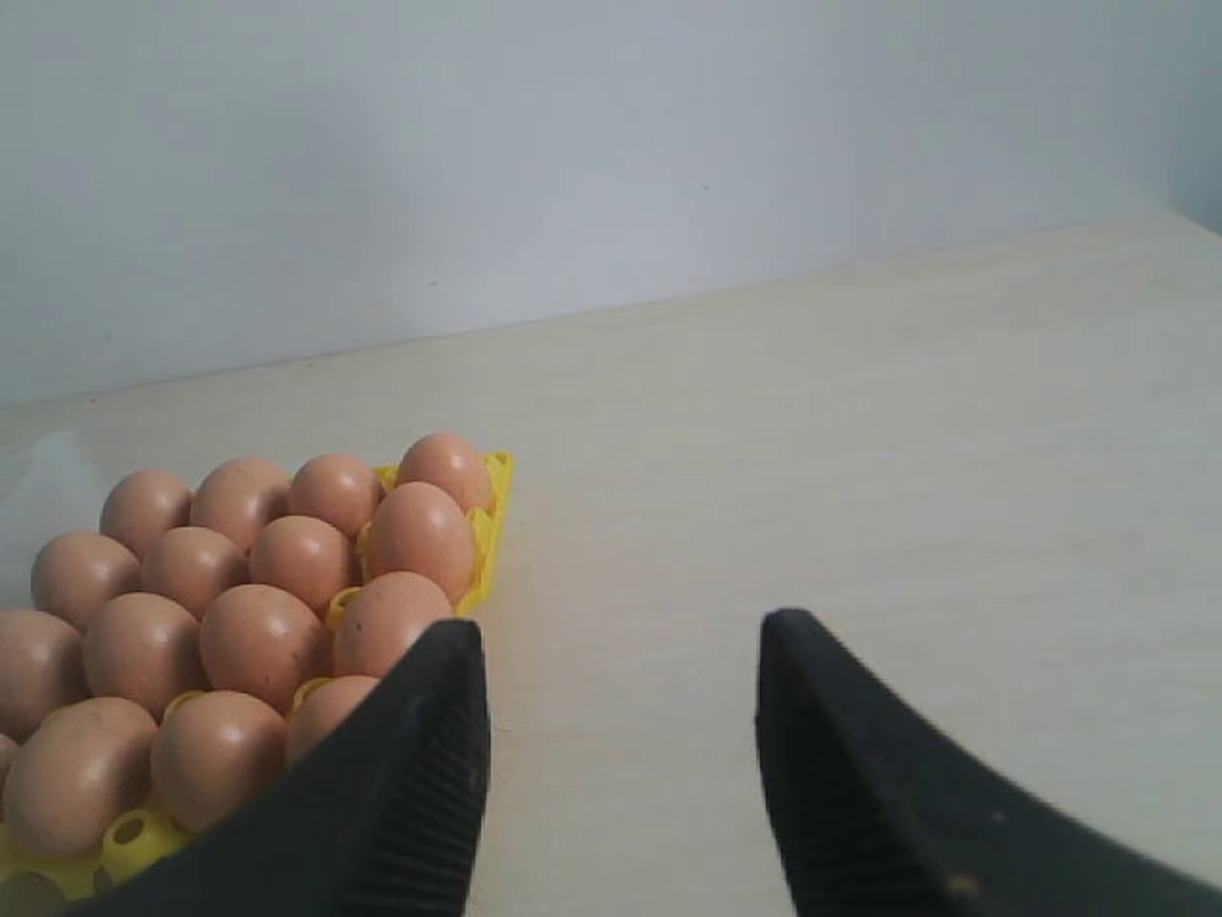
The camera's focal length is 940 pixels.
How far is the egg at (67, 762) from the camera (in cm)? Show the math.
True size ~ 4.0 cm
Edges: (36, 731), (119, 813)
Size in pixels = sqrt((119 - 36)**2 + (813 - 731)**2) = 117 px
Distance = focal length * true size / size in pixels = 940 * 4.0 / 117 = 32.1 cm
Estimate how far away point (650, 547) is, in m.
0.454
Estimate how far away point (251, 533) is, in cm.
41.7
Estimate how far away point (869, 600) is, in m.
0.399
